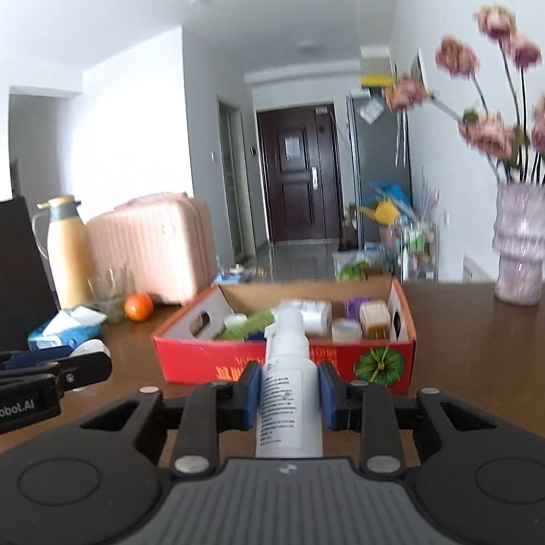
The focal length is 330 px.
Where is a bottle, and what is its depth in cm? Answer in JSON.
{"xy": [289, 387], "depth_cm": 11.9}
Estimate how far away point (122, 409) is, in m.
0.08
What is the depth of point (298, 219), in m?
4.92
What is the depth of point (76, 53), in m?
2.06
